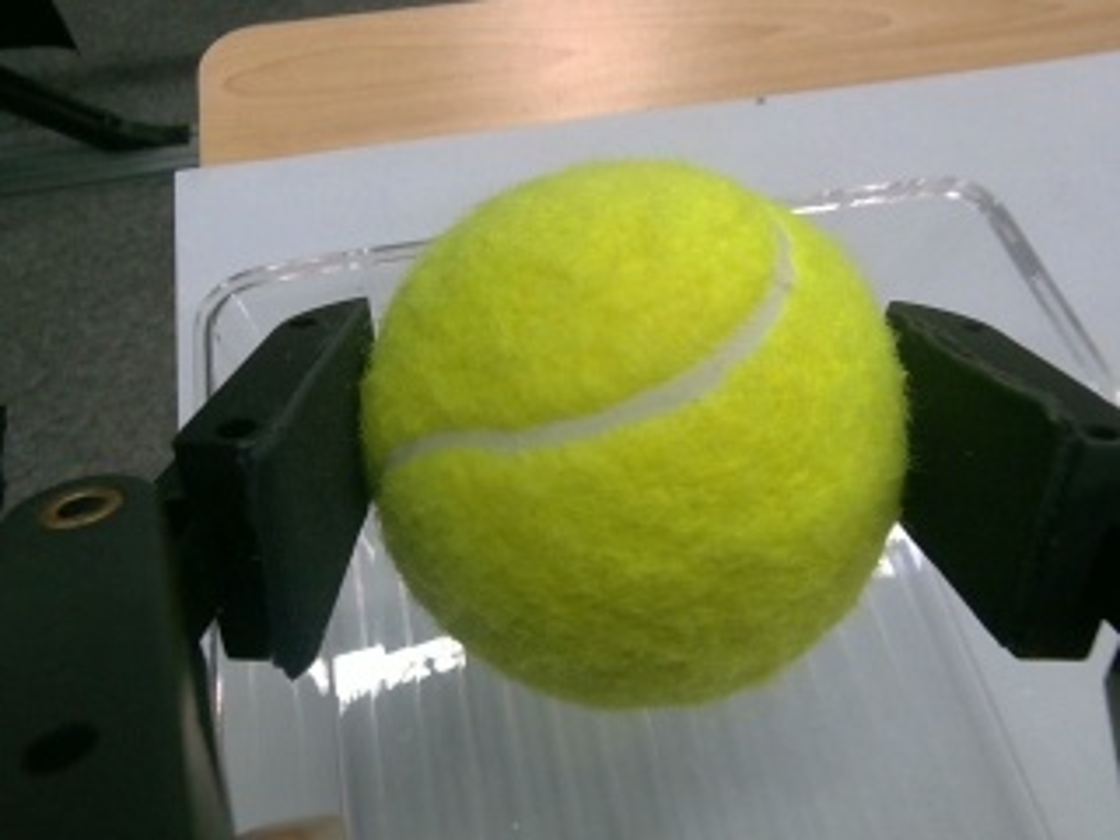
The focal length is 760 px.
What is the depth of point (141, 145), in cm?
111.2
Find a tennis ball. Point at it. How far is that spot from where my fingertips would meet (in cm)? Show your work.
Where the fingertips would meet: at (610, 387), depth ≈ 10.8 cm
Tennis ball: at (635, 425), depth ≈ 7.8 cm
Forward = object depth - fingertip depth = 7.8 - 10.8 = -3.0 cm
Right of the fingertips ≈ 0.1 cm
Down from the fingertips ≈ 0.5 cm
Distance = √(forward² + right² + down²) = √((-3.0)² + 0.1² + 0.5²) = 3.0 cm
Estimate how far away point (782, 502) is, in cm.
8.0
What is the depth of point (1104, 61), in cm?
29.6
